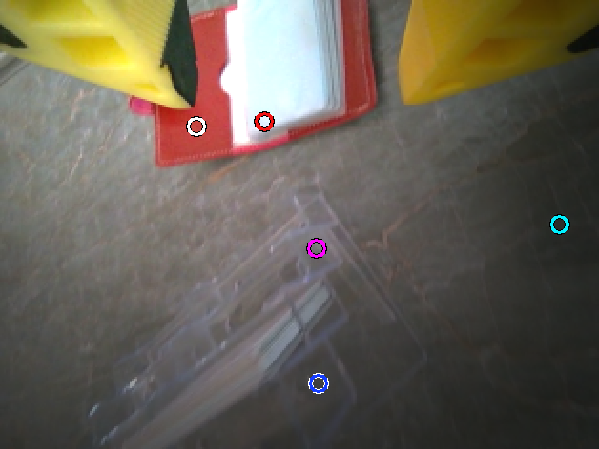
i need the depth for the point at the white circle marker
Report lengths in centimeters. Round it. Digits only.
25
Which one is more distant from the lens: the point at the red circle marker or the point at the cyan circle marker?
point at the red circle marker
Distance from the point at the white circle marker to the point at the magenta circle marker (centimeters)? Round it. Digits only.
12
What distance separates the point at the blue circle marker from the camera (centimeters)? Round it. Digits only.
20
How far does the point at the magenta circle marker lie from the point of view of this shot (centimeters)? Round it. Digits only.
21
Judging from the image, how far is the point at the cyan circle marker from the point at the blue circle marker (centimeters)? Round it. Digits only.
14
